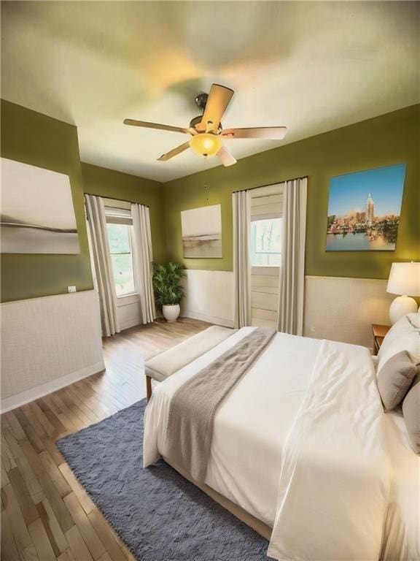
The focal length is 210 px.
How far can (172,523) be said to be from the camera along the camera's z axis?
1.14m

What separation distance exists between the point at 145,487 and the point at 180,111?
3.08m

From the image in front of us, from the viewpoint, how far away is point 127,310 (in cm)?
408

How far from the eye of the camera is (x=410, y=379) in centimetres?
109

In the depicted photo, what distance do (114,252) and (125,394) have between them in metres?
2.55

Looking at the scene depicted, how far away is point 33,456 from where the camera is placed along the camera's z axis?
1.55m

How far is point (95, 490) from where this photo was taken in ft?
4.29

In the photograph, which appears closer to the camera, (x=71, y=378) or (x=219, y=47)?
(x=219, y=47)

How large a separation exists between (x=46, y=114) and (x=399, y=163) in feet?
12.1

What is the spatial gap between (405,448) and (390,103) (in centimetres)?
291

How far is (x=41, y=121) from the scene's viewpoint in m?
2.11

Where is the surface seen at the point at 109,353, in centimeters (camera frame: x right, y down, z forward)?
(-147, 107, 308)

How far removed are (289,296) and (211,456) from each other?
2.38 meters

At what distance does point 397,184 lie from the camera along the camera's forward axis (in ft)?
7.54

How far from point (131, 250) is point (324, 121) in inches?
139

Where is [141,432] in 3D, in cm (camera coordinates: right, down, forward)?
(-57, 124, 174)

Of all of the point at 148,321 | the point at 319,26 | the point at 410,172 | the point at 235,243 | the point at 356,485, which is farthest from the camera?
the point at 148,321

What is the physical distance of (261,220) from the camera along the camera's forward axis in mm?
3385

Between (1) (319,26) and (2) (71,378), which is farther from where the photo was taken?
(2) (71,378)

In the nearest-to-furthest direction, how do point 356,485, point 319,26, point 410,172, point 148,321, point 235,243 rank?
1. point 356,485
2. point 319,26
3. point 410,172
4. point 235,243
5. point 148,321

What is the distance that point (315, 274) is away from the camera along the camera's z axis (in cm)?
294

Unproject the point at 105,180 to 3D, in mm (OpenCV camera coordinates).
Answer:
(-1746, -1673, 3539)

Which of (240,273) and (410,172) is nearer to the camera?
(410,172)
